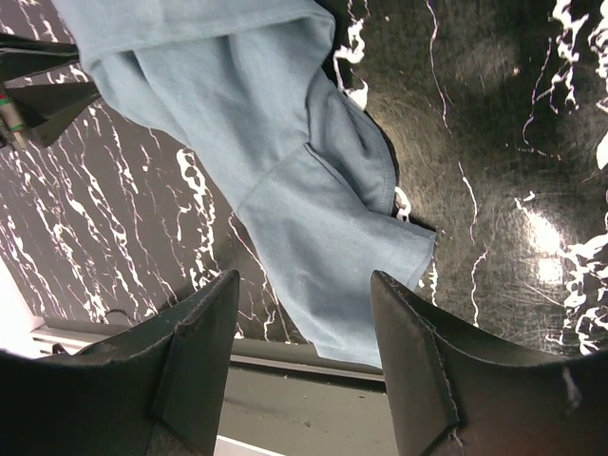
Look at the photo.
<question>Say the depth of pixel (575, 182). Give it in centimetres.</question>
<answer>20.0 centimeters or so.</answer>
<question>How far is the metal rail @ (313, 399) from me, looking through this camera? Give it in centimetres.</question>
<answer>Its depth is about 37.6 centimeters.</answer>
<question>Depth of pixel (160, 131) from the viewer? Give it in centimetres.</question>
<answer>Around 33.9 centimeters.</answer>
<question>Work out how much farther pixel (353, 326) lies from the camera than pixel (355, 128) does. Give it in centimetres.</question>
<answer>My estimate is 3.6 centimeters.</answer>
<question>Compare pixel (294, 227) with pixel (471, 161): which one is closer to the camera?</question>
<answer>That would be pixel (471, 161).</answer>
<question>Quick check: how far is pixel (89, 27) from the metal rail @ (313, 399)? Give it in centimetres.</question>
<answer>roughly 36.2 centimeters</answer>
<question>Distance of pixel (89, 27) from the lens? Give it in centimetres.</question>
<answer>Somewhere near 23.2 centimeters.</answer>
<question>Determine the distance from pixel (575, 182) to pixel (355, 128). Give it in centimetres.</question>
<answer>12.8 centimeters or so.</answer>
